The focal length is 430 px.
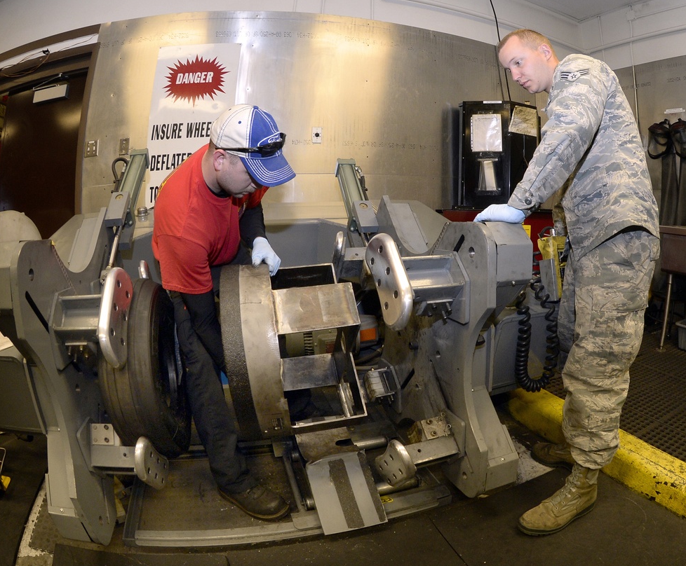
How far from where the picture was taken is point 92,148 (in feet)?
12.3

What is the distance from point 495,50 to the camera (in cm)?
422

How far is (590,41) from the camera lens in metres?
4.75

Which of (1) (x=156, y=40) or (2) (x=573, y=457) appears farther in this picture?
(1) (x=156, y=40)

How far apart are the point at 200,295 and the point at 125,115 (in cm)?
282

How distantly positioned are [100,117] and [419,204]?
9.94 feet

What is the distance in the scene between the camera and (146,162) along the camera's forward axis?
8.60ft

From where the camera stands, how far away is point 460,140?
393cm

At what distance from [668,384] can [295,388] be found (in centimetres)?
234

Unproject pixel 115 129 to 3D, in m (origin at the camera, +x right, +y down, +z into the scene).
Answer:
(-1.97, -1.33, 3.69)

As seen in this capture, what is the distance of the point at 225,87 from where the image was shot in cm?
356

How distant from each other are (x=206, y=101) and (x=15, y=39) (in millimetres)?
2539

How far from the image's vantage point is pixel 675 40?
4246 millimetres

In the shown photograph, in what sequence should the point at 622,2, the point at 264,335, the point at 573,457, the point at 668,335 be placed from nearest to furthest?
the point at 264,335 → the point at 573,457 → the point at 668,335 → the point at 622,2

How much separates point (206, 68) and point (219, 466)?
325 centimetres

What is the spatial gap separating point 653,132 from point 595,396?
4.03 metres

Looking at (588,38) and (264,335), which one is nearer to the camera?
(264,335)

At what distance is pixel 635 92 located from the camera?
4.55m

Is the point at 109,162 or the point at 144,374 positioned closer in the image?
the point at 144,374

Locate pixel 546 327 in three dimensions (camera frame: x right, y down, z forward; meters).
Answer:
(1.00, 0.22, 2.08)

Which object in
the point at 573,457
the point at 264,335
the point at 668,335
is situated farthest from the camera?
the point at 668,335

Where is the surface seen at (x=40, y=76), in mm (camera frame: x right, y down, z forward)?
(-3012, -2063, 4232)

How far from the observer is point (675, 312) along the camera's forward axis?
159 inches
